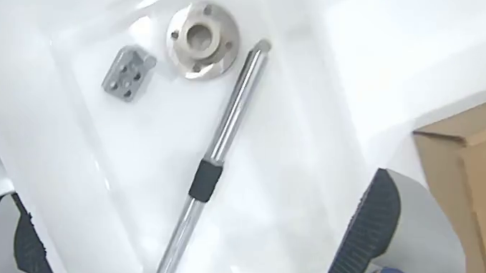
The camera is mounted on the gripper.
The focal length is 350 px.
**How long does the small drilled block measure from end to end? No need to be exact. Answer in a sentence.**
At full length, the small drilled block measures close to 0.04 metres.

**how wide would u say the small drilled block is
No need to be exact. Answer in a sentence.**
The small drilled block is approximately 0.03 metres in width.

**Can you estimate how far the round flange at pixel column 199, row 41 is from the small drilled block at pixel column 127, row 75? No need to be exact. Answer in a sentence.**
In the real scene, the small drilled block and the round flange are separated by 0.06 metres, point to point.

